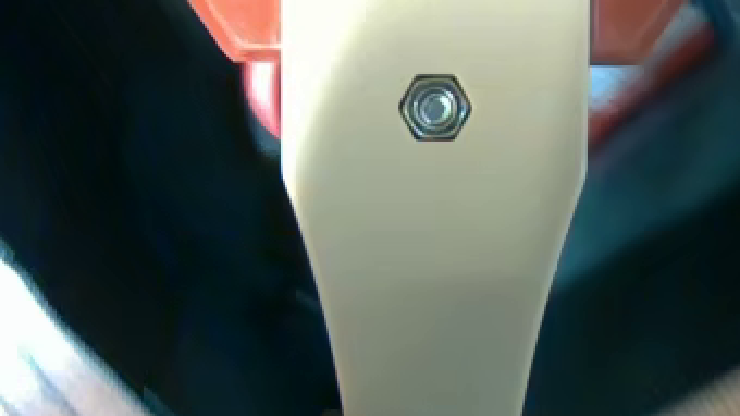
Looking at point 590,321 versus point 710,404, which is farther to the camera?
point 710,404

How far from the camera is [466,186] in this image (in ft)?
0.235

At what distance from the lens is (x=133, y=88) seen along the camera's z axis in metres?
0.204

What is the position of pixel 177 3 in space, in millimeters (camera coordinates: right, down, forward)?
(-52, -56, 198)

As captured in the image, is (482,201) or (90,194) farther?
(90,194)

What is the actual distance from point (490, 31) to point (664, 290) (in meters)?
0.157

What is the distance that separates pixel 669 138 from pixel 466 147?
16.8 centimetres

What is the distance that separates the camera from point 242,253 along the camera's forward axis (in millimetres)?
222

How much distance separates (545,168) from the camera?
0.070 m

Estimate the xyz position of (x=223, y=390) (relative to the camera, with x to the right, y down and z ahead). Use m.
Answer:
(-0.035, 0.044, 0.173)

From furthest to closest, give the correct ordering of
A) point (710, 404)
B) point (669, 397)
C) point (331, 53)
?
point (710, 404), point (669, 397), point (331, 53)

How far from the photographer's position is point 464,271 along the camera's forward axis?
0.074 metres

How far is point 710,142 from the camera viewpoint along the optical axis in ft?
0.710

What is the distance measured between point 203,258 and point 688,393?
0.134 metres

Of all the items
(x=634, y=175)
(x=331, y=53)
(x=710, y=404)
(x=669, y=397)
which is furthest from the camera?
(x=710, y=404)

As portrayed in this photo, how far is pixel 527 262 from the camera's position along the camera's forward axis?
7.3 cm

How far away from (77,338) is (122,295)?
2.1 centimetres

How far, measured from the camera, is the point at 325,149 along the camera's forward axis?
0.240 ft

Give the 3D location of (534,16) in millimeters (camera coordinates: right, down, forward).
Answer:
(16, -18, 66)

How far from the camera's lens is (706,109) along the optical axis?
8.37 inches

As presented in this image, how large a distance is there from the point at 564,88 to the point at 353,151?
22 mm

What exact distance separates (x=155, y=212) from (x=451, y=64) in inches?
5.61

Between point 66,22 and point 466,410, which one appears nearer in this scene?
point 466,410
